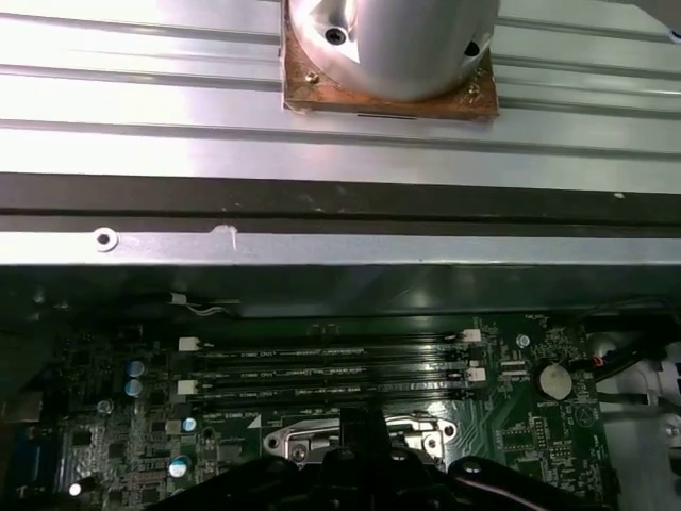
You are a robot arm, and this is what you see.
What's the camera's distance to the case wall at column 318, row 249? 8.8 centimeters
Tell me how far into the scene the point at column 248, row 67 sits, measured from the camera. 29.6 centimeters
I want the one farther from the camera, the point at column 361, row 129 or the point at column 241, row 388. The point at column 361, row 129
